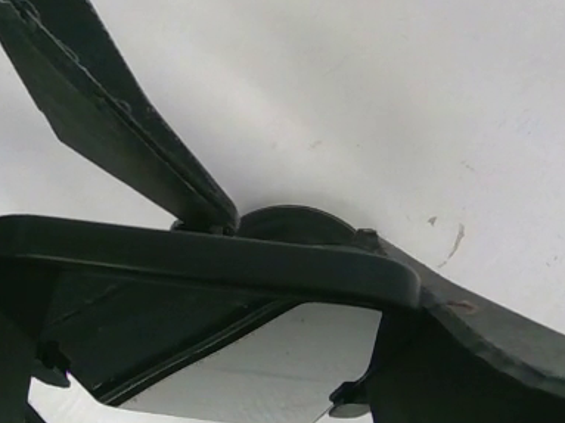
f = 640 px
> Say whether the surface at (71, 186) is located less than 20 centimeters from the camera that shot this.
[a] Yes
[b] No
b
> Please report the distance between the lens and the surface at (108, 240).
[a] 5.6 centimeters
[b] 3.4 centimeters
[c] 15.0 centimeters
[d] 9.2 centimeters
d
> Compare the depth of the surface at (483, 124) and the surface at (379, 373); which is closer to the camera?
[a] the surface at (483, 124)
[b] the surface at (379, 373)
b
